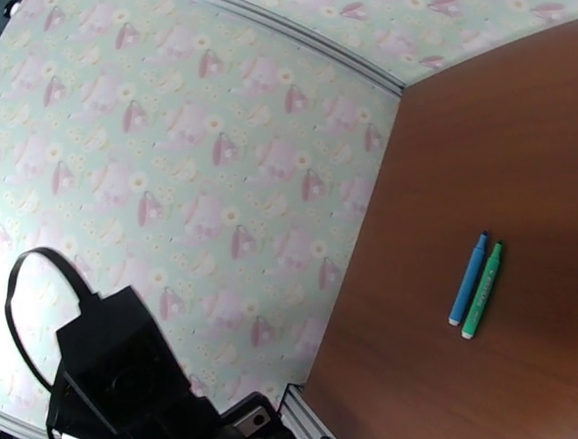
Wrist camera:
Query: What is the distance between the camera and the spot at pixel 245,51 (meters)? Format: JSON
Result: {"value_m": 0.758}
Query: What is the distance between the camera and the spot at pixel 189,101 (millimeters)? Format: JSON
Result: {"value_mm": 727}
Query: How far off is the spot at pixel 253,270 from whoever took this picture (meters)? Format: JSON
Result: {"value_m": 0.764}
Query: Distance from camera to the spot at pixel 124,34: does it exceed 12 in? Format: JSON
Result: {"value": true}
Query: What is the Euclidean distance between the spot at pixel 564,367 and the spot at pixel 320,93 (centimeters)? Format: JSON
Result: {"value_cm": 70.5}
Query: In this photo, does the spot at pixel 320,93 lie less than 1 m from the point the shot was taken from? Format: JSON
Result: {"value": true}
